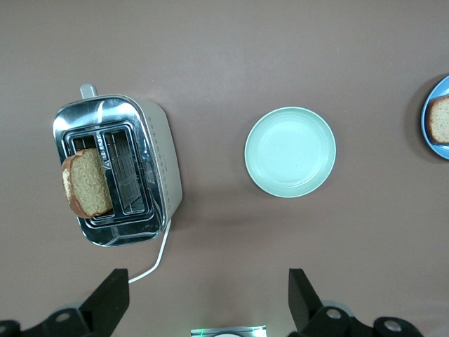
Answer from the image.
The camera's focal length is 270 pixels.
Input: Before grasping the toaster at column 157, row 161, what lateral and vertical alignment move is needed?
Output: 104 millimetres to the left / 53 millimetres up
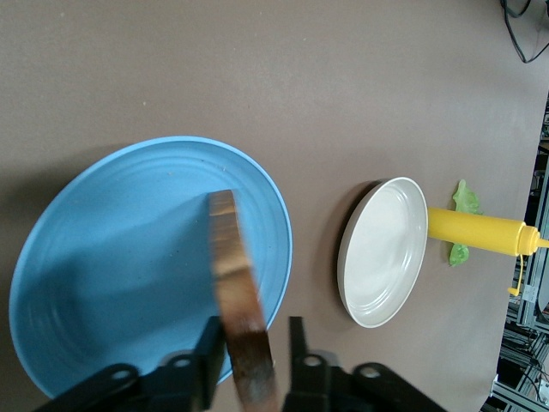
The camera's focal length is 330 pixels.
Input: Before grasping the bread slice, what lateral and vertical alignment move is needed?
Output: 9 millimetres to the left / 28 millimetres up
